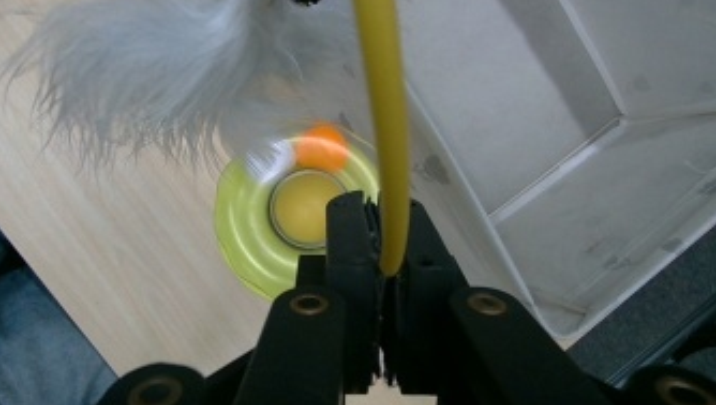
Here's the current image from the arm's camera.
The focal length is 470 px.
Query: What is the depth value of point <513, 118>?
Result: 46.4 centimeters
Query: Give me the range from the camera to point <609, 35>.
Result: 45.5 centimeters
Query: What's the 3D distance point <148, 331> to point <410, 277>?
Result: 38.0 centimeters
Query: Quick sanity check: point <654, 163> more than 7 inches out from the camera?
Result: yes
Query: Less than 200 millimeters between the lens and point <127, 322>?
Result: no
